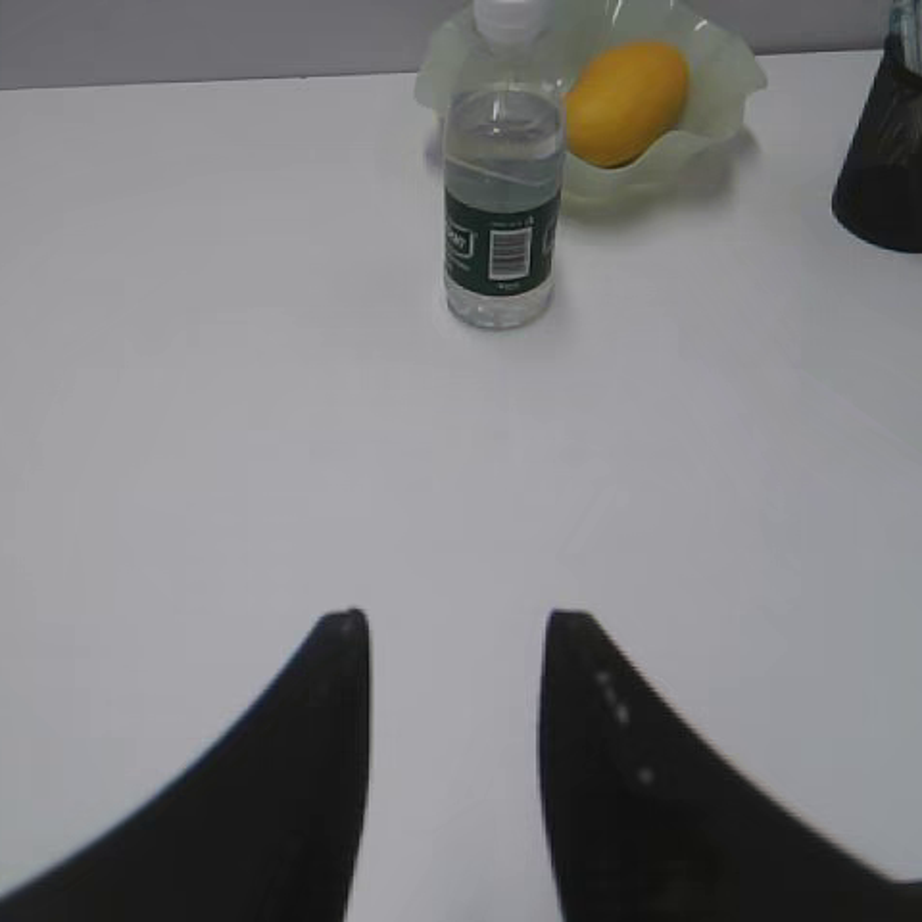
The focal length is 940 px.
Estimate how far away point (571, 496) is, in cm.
42.7
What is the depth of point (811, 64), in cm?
70.6
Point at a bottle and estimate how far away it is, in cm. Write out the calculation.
Location: (506, 110)
Edges: (444, 164), (561, 164)
Apparent size = 561 - 444 = 117 px
True size ~ 5.4 cm
Depth = focal length * true size / apparent size = 940 * 5.4 / 117 = 43.4 cm
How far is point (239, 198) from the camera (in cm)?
58.8
